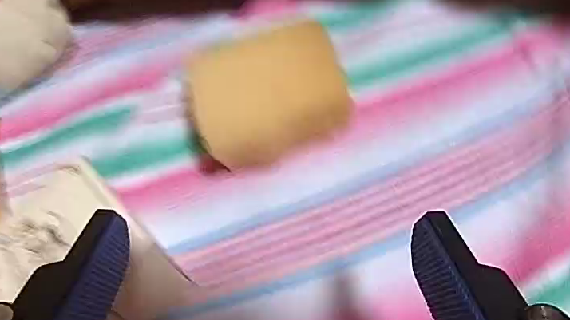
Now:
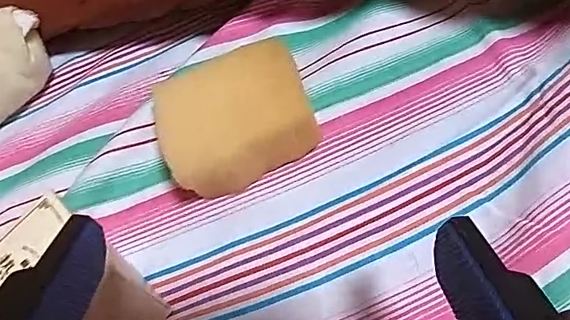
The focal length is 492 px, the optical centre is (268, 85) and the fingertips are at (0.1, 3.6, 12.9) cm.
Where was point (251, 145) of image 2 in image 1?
[286, 121]
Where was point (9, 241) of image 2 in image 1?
[26, 207]
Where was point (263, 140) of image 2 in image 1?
[298, 116]
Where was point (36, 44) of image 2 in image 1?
[61, 12]
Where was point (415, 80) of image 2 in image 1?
[448, 67]
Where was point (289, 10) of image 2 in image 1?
out of view
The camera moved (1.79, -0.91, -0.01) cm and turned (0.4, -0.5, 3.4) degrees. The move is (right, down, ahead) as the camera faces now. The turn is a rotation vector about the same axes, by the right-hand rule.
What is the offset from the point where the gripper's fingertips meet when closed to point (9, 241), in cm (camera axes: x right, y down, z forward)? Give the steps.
Match in image 1: (26, 207)
Lens distortion: too large to triangulate
Estimated depth ≈ 16.4 cm
Right of the camera ≈ -10.0 cm
Down from the camera ≈ 6.0 cm
Offset = (right, down, depth) - fingertips = (-10.0, 6.0, 16.4) - (0.1, 3.6, 12.9) = (-10.1, 2.4, 3.5) cm
Between the fingers? no
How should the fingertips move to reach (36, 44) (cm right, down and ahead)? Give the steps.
Match in image 1: (61, 12)
Lens distortion: too large to triangulate
Estimated depth ≈ 28.1 cm
Right of the camera ≈ -14.4 cm
Down from the camera ≈ -2.6 cm
Offset = (right, down, depth) - fingertips = (-14.4, -2.6, 28.1) - (0.1, 3.6, 12.9) = (-14.5, -6.2, 15.2) cm
Between the fingers? no
